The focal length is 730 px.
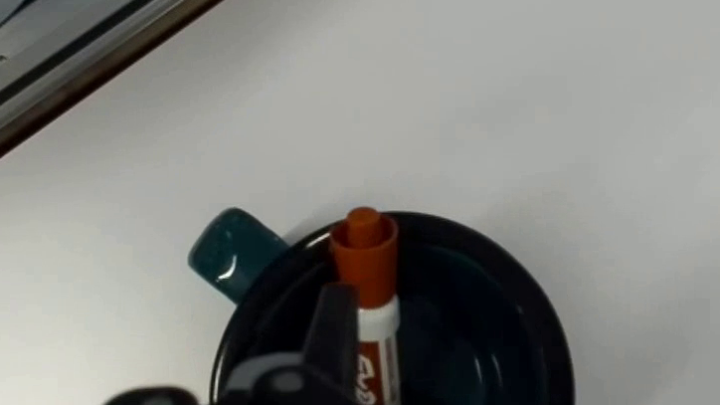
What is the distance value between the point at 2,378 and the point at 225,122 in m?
0.134

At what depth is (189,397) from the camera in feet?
0.368

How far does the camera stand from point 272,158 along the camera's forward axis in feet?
1.046

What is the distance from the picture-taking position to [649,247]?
1.022 ft

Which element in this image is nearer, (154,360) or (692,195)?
(154,360)

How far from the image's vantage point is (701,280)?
0.308 meters

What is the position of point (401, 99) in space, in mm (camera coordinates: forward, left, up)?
(328, -19, 46)

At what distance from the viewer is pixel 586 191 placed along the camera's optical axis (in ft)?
1.042

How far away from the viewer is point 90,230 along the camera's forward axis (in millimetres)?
309

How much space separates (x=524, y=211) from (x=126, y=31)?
0.188m

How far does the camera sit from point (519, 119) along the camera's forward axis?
32.6 centimetres

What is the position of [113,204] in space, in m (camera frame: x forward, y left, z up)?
(0.312, 0.102, -0.001)

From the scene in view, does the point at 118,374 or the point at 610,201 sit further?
the point at 610,201

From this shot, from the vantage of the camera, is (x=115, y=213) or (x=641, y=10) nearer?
(x=115, y=213)

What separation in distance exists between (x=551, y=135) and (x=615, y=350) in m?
0.098

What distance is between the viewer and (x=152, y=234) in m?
0.309

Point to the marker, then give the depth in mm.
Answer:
[368, 266], 200 mm

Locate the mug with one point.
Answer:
(551, 345)

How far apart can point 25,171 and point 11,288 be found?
49mm
